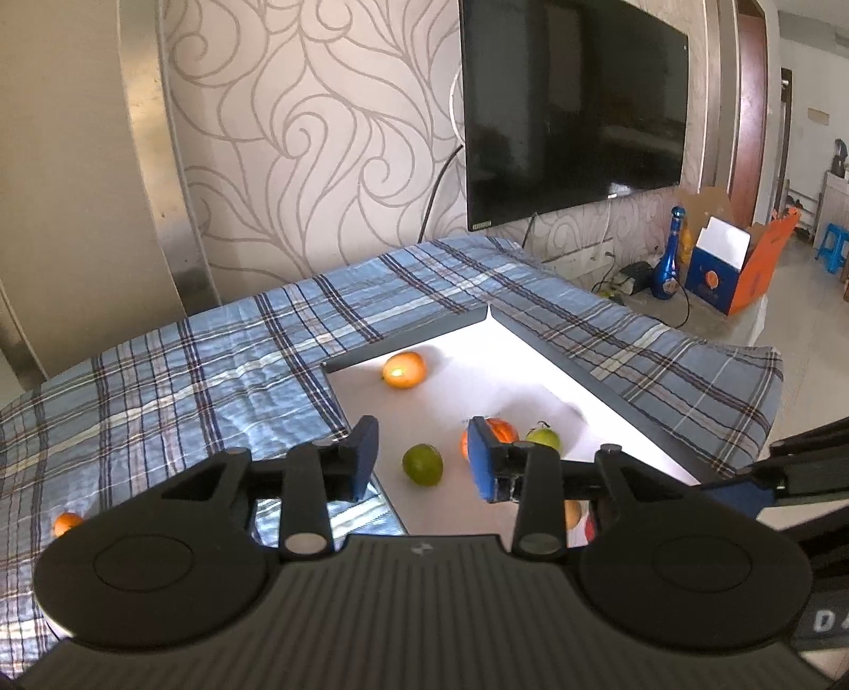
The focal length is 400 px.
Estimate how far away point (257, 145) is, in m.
0.52
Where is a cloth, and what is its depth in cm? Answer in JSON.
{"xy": [234, 374], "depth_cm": 38.3}
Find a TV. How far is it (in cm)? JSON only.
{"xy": [576, 89], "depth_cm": 67.4}
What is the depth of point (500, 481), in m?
0.11
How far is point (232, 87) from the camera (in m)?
0.45
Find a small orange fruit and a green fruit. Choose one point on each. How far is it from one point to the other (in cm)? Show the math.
Small orange fruit: pixel (405, 370), depth ~ 33.6 cm
Green fruit: pixel (423, 460), depth ~ 25.5 cm
Difference across the image ~ 5.6 cm
Depth difference = 33.6 - 25.5 = 8.1 cm
Total distance = sqrt(difference across the image**2 + depth difference**2) = sqrt(5.6**2 + 8.1**2) = 9.8 cm
